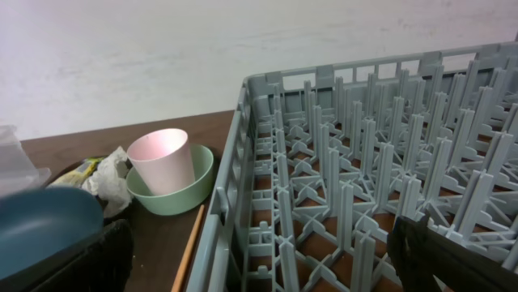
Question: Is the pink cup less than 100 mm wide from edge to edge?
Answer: yes

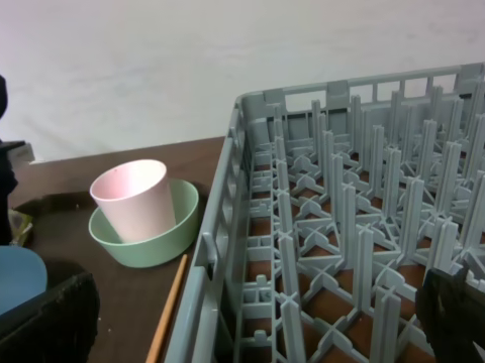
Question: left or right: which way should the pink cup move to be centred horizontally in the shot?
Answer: right

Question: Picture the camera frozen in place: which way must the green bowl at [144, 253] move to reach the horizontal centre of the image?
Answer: right

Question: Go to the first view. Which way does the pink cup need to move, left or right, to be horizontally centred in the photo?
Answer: right

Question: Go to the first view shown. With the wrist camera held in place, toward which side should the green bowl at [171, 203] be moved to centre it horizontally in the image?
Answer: right

